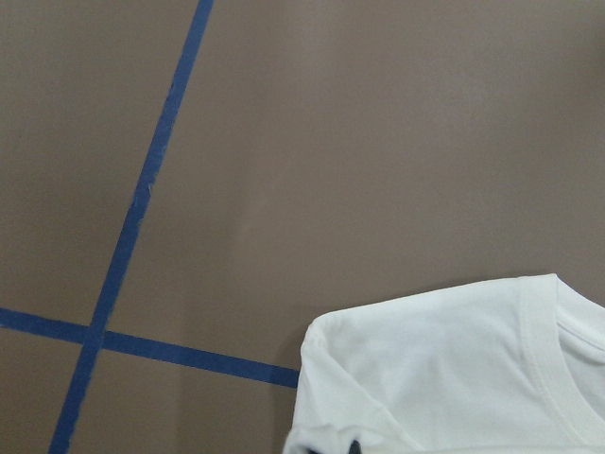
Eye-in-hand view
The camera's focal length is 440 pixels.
Q1. Of the two, the point at (x=329, y=112) and the point at (x=73, y=318), which is closest to the camera? Answer in a sentence.
A1. That would be the point at (x=73, y=318).

Q2. Of the two, the point at (x=55, y=404) and the point at (x=516, y=55), which is closest to the camera? Answer in a sentence.
A2. That would be the point at (x=55, y=404).

Q3. Of the two, the point at (x=547, y=216) and the point at (x=8, y=377), which is closest to the camera? Answer in a sentence.
A3. That would be the point at (x=8, y=377).

Q4. Find the distance between the point at (x=516, y=55) and the point at (x=73, y=318). Use inches. Answer in a sentence.
A4. My estimate is 14.0 in.

Q5. the depth at the point at (x=0, y=252), in inches? Answer in a sentence.
A5. Its depth is about 9.6 in.

Q6. How far is the point at (x=55, y=404) away from the point at (x=329, y=112), in inches? Tell me briefly.
A6. Close to 9.3 in.

